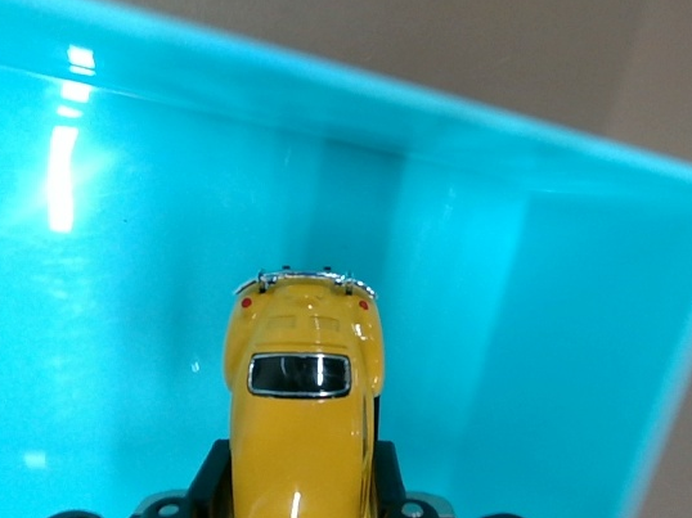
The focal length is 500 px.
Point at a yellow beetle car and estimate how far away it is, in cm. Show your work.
Pixel: (302, 346)
Edges: (230, 426), (374, 426)
Size in the image = 374 - 230 = 144 px
Physical size ≈ 3.9 cm
Distance from the camera = focal length * physical size / size in the image = 500 * 3.9 / 144 = 13.5 cm
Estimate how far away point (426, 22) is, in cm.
21.6
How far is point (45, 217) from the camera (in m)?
0.191
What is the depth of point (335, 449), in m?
0.130
